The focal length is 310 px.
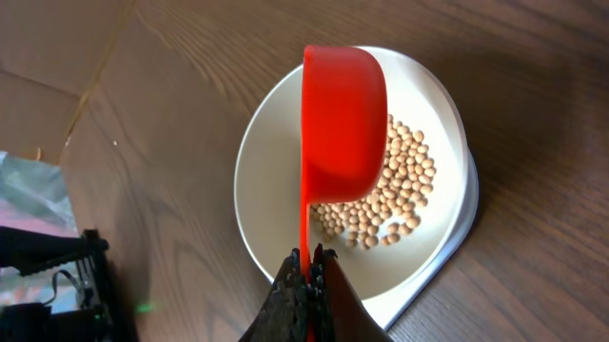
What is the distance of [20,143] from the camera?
2.494ft

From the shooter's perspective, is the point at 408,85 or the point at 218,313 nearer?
the point at 408,85

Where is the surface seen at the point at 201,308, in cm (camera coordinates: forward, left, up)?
(38.8, 12.7, -17.6)

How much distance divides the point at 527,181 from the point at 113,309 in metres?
0.578

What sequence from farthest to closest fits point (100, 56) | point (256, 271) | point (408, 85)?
point (100, 56) → point (256, 271) → point (408, 85)

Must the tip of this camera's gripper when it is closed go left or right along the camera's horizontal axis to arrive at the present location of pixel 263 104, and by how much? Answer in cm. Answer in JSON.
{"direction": "left", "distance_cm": 3.0}

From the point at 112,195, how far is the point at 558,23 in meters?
0.684

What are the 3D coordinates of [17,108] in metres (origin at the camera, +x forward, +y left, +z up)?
(0.716, 0.664, 0.142)

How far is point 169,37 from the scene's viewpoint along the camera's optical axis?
0.579 meters

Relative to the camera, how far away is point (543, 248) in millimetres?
206

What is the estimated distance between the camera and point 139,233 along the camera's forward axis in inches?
20.02

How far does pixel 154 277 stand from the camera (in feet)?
1.507

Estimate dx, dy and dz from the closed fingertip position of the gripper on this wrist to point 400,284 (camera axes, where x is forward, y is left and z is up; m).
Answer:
(0.062, -0.050, -0.024)

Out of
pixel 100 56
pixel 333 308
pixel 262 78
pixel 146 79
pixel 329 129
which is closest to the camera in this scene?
pixel 333 308

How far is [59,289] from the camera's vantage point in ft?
1.780

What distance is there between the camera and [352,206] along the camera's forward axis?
0.247m

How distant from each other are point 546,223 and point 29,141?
1.023 meters

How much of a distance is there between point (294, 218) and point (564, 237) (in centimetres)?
19.1

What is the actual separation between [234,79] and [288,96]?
21.7cm

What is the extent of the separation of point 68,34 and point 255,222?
2.453 ft

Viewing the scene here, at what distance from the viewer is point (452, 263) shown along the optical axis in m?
0.236

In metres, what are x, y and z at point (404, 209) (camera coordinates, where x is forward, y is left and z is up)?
(0.222, -0.074, -0.029)

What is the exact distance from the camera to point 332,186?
0.318 ft

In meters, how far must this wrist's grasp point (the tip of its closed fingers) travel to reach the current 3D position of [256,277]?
0.268

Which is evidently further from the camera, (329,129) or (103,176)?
(103,176)

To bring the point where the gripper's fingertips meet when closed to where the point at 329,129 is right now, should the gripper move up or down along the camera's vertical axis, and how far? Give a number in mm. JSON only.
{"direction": "up", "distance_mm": 47}
